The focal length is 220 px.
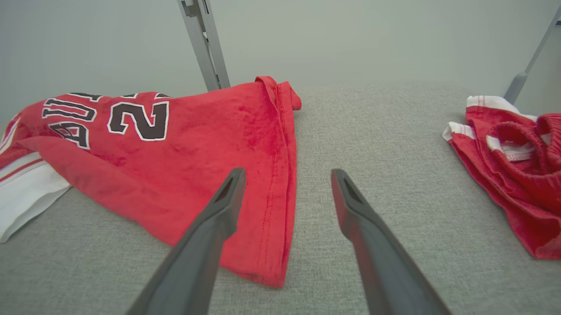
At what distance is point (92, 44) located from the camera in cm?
59.8

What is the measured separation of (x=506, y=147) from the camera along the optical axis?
20.0cm

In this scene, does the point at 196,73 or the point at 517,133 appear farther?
the point at 196,73

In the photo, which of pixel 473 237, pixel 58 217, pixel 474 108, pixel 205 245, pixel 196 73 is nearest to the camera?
pixel 205 245

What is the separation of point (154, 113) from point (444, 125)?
33.8 cm

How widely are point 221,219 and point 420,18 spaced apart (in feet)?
2.428

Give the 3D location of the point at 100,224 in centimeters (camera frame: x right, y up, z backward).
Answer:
(-15.8, -5.9, -18.4)

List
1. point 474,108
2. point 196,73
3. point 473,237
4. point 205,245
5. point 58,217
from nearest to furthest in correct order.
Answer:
point 205,245 < point 473,237 < point 58,217 < point 474,108 < point 196,73

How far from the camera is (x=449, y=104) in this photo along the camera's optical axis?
293 millimetres

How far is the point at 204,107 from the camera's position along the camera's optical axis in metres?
0.233

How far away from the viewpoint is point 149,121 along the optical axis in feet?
0.793

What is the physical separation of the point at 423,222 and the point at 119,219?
250mm

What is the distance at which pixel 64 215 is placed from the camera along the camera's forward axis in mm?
196

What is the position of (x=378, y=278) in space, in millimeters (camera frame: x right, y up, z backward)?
(28, -35, -61)

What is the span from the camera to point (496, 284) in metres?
0.126

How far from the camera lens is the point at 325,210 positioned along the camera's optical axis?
0.175 m

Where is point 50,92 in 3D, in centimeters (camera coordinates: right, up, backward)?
(-77.1, 21.9, -68.4)

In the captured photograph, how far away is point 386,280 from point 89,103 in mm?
329

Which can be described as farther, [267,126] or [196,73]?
[196,73]

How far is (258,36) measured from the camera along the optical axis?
0.596m

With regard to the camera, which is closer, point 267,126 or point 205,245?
point 205,245

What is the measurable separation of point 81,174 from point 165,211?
0.097 meters

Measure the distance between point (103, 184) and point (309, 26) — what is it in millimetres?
595
